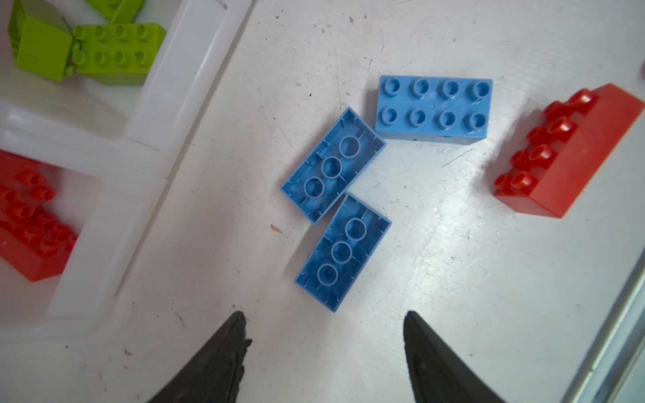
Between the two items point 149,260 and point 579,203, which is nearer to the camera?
point 579,203

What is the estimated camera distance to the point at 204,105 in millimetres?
172

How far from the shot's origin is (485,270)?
149mm

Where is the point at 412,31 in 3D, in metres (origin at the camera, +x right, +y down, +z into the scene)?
(0.058, -0.103, 0.150)

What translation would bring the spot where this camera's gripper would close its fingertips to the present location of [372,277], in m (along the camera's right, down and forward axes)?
(0.034, 0.002, 0.065)

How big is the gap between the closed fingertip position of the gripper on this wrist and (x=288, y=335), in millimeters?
92

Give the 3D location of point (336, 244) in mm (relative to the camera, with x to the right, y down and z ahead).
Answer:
(7, 27, 140)

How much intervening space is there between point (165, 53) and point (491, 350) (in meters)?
0.265

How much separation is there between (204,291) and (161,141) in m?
0.108

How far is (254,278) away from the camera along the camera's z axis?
0.563 ft

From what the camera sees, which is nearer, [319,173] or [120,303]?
[319,173]

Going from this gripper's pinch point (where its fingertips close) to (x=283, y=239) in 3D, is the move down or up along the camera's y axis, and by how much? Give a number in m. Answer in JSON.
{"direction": "up", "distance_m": 0.022}

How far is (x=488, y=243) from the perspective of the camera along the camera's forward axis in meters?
0.149

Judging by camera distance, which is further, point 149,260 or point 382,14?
point 149,260

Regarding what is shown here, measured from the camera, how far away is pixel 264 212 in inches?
6.65

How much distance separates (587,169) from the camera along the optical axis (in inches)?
4.45

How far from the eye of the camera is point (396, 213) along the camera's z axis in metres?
0.156

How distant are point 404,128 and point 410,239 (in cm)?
6.9

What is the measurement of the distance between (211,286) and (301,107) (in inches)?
5.73

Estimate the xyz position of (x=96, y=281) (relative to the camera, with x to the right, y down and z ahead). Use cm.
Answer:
(-15.2, 5.3, 15.0)

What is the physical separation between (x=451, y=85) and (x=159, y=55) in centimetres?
16.6

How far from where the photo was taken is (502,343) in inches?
5.88

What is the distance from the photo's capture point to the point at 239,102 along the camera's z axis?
168mm

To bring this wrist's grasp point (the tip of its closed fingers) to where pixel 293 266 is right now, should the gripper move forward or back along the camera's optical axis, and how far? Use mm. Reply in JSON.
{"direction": "forward", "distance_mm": 73}

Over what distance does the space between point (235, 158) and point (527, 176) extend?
7.20 inches
